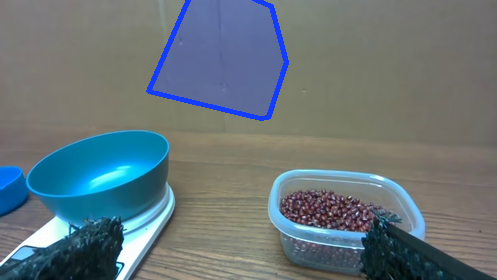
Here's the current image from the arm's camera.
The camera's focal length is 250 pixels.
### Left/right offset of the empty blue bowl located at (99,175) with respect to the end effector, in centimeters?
Compared with the fingertips, the empty blue bowl located at (99,175) sits off to the side by 23.0 centimetres to the left.

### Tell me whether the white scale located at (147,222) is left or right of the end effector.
To grasp the white scale located at (147,222), the jaws have to slide left.

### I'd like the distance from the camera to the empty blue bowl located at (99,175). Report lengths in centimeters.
The depth of the empty blue bowl located at (99,175) is 39.0 centimetres.

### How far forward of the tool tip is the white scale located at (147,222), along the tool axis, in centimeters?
The along-axis distance from the fingertips to the white scale located at (147,222) works out to 17.9 centimetres.

